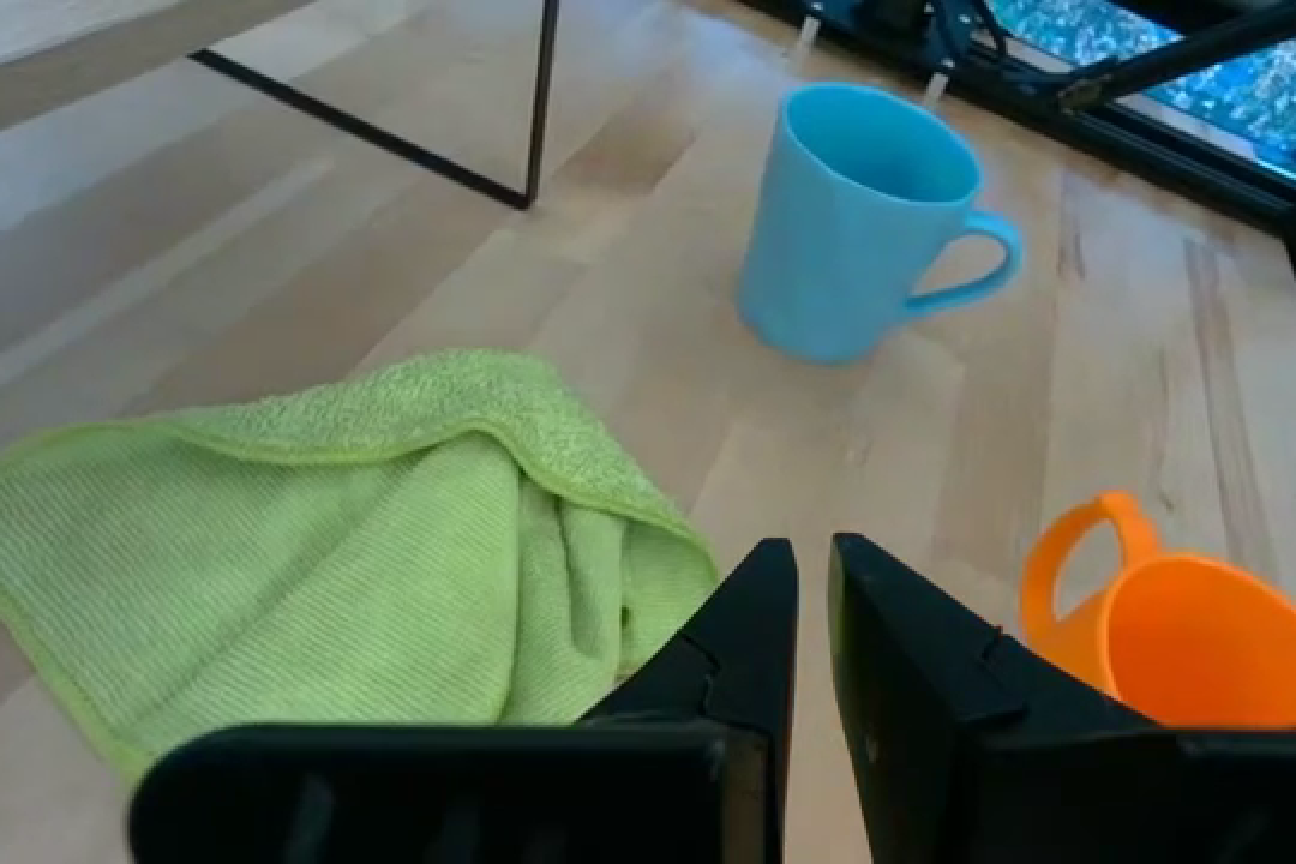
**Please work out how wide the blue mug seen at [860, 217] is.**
11.8 cm, roughly.

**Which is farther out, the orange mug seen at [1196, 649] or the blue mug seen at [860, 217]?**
The blue mug.

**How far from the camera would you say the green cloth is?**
I'd say 23.3 cm.

